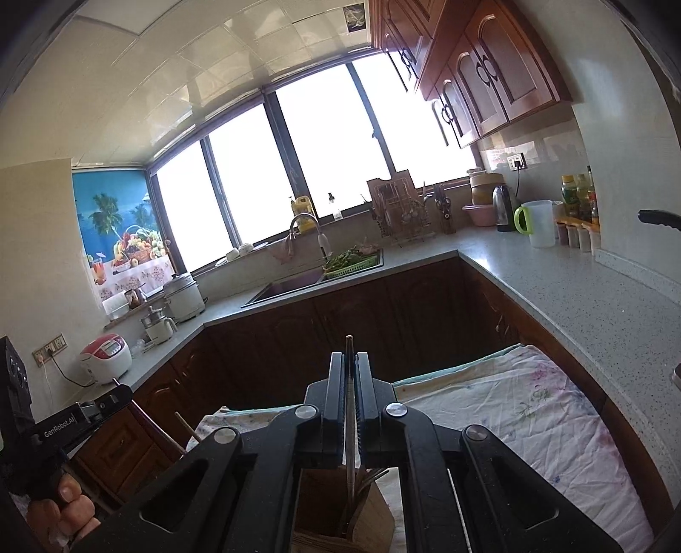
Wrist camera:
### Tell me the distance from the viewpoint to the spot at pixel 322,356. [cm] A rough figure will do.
That's 135 cm.

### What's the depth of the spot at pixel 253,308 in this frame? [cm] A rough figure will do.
The camera is 130 cm from the spot at pixel 253,308.

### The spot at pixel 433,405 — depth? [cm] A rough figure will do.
Its depth is about 41 cm.

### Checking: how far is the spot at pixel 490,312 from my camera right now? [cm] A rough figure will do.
It's 83 cm away.

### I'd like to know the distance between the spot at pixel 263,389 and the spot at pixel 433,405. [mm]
The distance is about 1324 mm.

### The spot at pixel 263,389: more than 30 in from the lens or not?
yes

